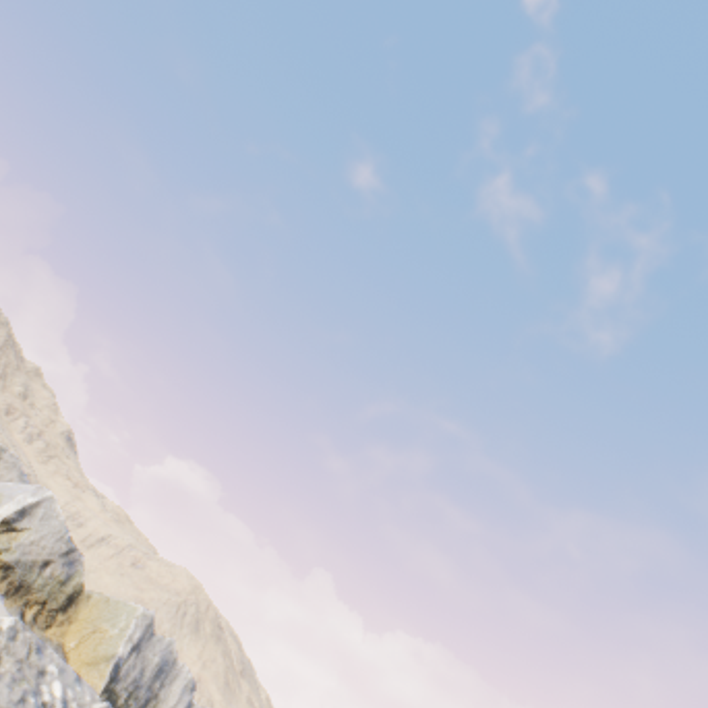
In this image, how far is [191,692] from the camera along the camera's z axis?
1231 inches

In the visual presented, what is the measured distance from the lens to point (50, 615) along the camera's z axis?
2797cm

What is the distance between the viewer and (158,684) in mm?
28969

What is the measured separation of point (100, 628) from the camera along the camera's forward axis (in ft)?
92.3

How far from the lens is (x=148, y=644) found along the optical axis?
2852 centimetres

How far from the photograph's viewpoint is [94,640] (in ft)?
91.2

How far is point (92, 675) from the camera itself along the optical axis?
26.4 m

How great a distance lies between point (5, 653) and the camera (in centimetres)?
1885

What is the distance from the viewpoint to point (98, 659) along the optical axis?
1061 inches
